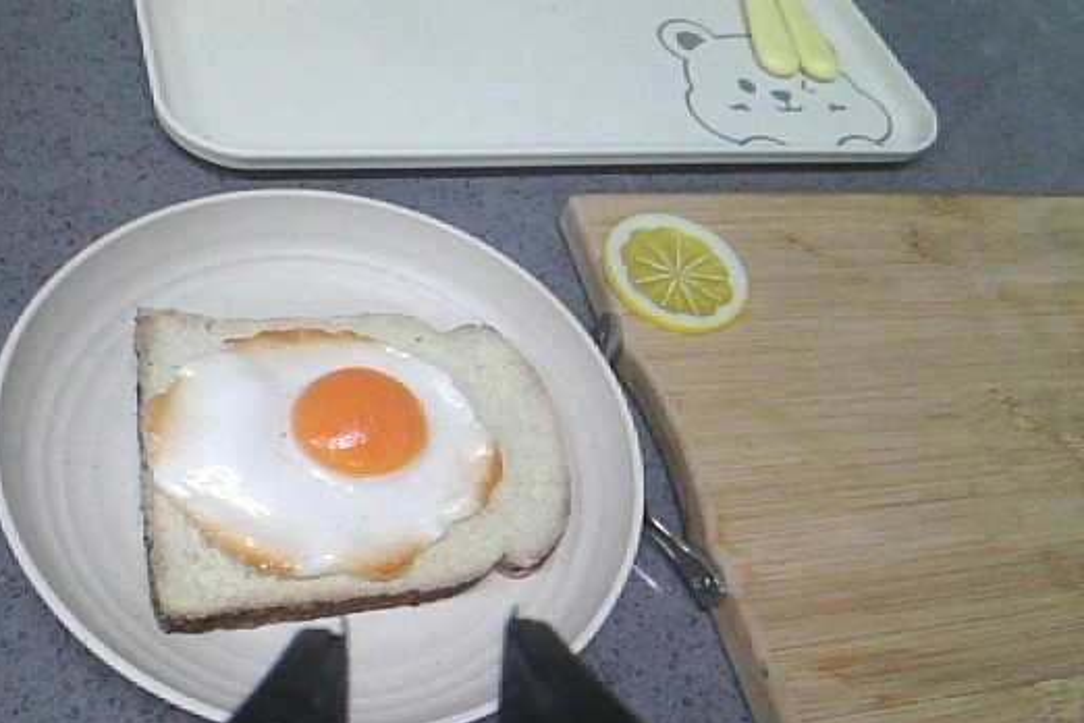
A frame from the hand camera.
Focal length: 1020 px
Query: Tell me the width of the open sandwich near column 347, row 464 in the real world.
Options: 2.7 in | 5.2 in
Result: 5.2 in
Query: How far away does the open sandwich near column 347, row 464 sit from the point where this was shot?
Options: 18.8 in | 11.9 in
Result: 11.9 in
